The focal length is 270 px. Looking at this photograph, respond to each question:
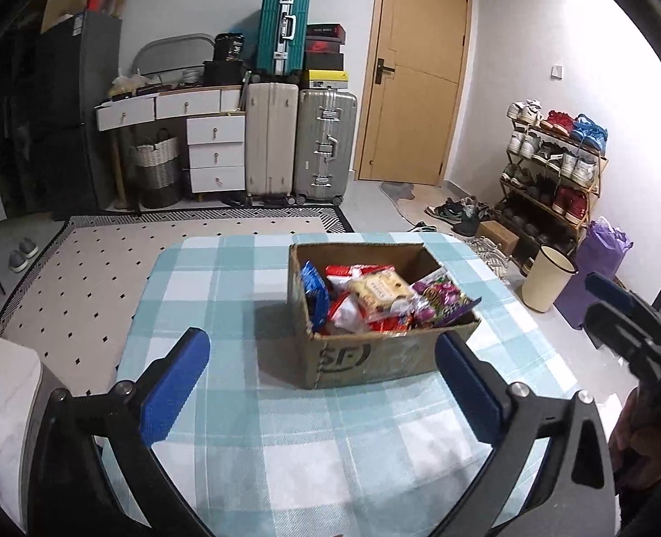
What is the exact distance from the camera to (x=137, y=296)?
112.8 cm

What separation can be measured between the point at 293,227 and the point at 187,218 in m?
0.808

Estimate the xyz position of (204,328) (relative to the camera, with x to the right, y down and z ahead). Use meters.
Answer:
(-0.215, 0.105, 0.423)

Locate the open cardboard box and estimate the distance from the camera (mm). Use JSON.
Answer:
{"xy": [373, 359], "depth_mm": 334}

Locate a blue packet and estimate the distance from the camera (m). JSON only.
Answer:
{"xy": [314, 293], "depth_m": 0.343}

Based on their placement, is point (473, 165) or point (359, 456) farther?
point (473, 165)

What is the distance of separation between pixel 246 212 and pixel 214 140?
2.013 feet

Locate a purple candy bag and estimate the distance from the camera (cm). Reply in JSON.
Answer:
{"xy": [440, 300], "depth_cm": 35.8}

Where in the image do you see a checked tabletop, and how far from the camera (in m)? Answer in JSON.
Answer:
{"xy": [224, 293], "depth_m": 0.496}

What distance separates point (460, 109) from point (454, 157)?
660 mm

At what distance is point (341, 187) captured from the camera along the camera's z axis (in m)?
2.206

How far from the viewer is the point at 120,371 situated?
31.3cm

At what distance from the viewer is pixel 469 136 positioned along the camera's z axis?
2.738 meters

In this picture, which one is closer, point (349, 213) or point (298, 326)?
point (298, 326)

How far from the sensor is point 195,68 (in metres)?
1.553

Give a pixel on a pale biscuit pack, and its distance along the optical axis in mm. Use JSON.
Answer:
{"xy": [380, 291], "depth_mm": 361}

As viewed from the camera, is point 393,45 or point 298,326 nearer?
point 298,326

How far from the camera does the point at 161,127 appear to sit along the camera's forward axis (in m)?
1.691

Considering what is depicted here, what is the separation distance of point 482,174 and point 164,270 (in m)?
3.151

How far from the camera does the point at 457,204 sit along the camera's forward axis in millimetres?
2382

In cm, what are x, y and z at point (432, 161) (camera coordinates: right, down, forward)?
(130.7, -135.2, 309.3)

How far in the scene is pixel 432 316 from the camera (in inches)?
13.81
